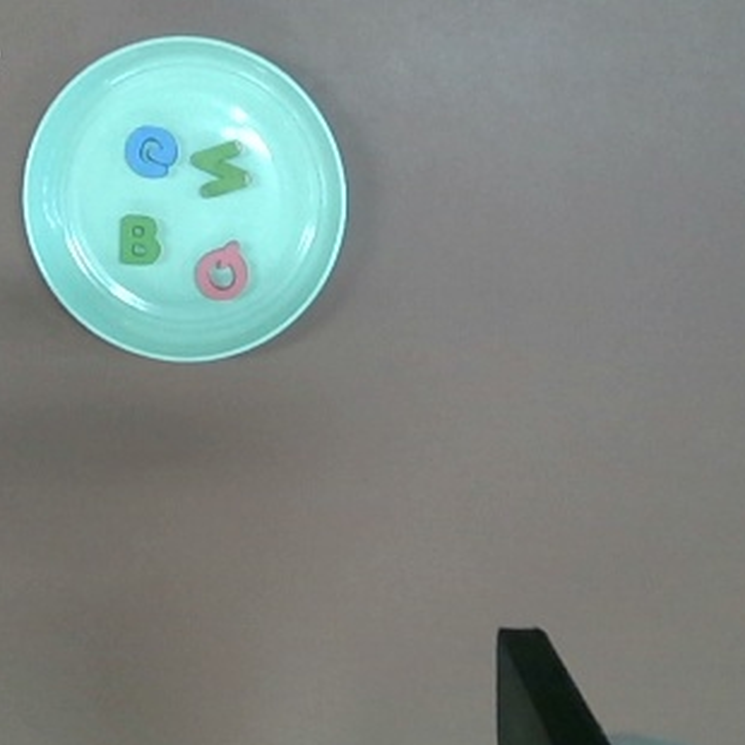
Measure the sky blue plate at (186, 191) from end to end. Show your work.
Real size ~ 19.7 cm
Edge pixels: (111, 54), (256, 344)
Size in the image = sqrt((256 - 111)**2 + (344 - 54)**2) = 324 px
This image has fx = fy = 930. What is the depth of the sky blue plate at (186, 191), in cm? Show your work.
Distance from the camera = focal length * real size / size in the image = 930 * 19.7 / 324 = 56.5 cm
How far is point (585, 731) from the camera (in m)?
0.12
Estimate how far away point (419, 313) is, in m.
0.60
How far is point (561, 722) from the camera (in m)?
0.12
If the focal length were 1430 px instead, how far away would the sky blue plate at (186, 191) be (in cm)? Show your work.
Distance from the camera = focal length * real size / size in the image = 1430 * 19.7 / 324 = 86.9 cm
